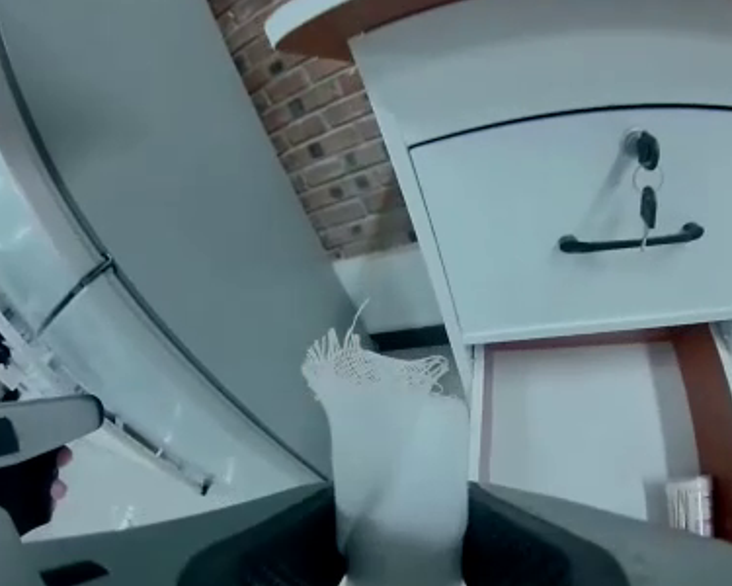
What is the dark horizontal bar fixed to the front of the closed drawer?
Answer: It is a drawer handle.
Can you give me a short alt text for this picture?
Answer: Gripper holding frayed white fabric by a cabinet
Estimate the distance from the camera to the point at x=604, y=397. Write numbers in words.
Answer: three hundred twenty-seven millimetres
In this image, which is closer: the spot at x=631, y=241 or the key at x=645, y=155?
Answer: the key
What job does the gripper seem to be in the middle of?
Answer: Moving a held item near an open drawer
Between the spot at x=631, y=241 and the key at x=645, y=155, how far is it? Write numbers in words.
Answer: sixty-five millimetres
